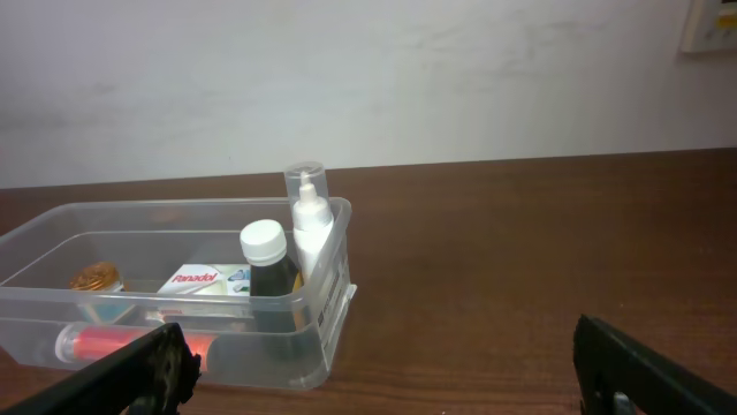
[INFO] the container seen at 157,235 left-right relation to gripper: Left.
[INFO] approach-axis distance from the fingertips to the container seen at 157,235: 11.0 in.
